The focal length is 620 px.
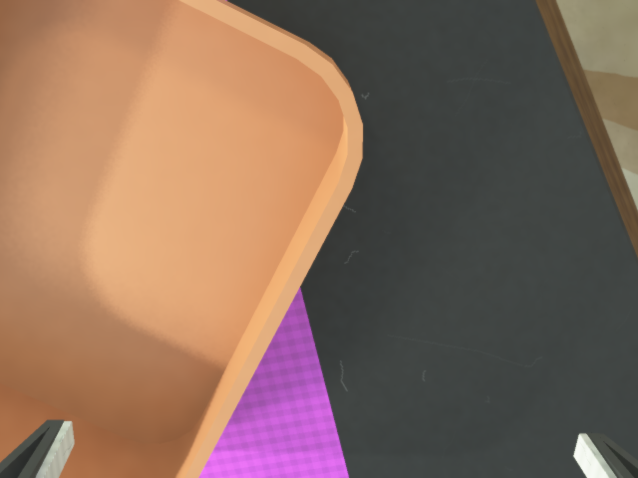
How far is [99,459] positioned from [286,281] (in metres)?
0.16

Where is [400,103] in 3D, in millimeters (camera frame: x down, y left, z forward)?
(-63, -37, 290)

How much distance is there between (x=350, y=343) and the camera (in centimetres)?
32.8

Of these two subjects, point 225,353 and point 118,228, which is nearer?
point 118,228

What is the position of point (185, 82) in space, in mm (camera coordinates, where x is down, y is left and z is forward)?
(-73, 62, 285)

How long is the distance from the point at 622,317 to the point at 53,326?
295 mm

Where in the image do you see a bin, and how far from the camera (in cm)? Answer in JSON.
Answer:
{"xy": [82, 222], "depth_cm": 30.6}

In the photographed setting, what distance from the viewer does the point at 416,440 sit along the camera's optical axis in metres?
0.35

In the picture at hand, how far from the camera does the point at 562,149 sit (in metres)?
0.30

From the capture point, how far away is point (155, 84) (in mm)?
285

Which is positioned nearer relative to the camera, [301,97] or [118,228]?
[301,97]

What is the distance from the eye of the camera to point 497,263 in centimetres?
31.3

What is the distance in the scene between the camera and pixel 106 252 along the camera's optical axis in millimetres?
311

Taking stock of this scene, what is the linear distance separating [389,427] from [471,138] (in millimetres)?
162

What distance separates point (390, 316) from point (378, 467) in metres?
0.09

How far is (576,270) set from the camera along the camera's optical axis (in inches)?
12.36

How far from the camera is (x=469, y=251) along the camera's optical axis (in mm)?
312
